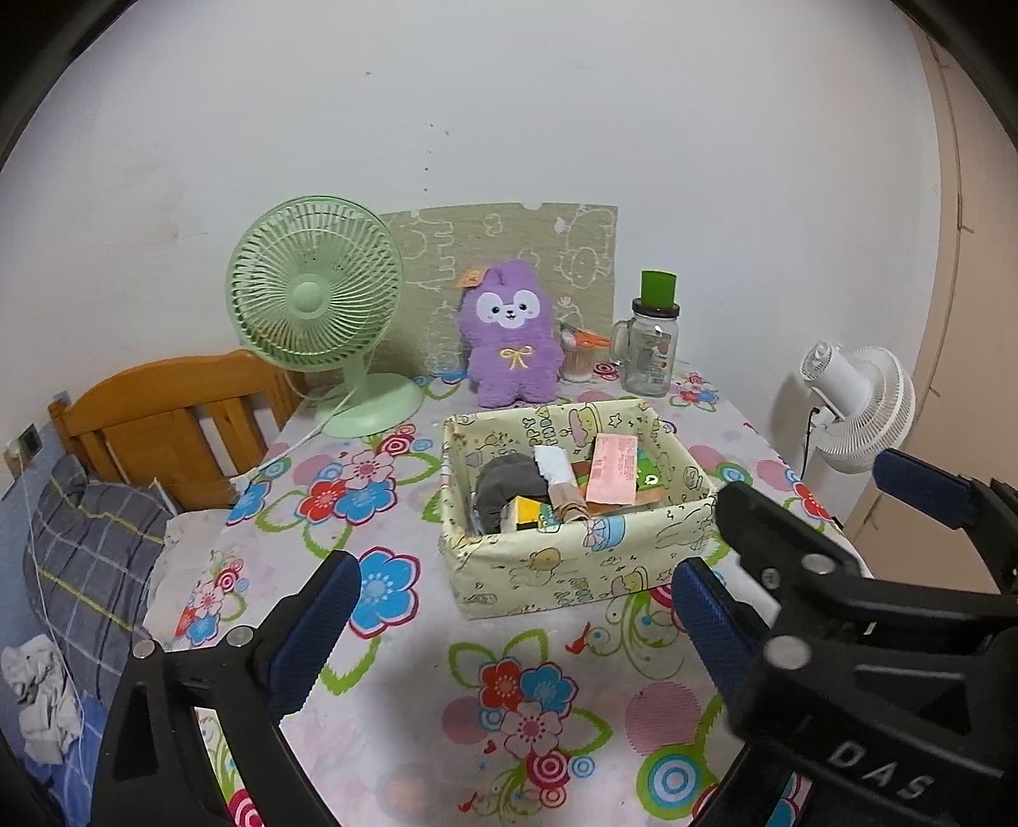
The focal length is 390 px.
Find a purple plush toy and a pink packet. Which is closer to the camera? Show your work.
Purple plush toy: at (517, 357), depth ≈ 53.3 cm
Pink packet: at (613, 466), depth ≈ 32.1 cm
Comparison: 32.1 < 53.3
Closer: pink packet
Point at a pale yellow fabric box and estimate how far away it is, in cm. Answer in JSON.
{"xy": [546, 567], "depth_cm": 24.6}
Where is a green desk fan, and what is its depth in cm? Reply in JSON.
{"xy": [316, 271], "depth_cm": 34.8}
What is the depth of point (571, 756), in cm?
19.3
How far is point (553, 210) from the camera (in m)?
0.536
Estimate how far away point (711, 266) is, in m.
0.598
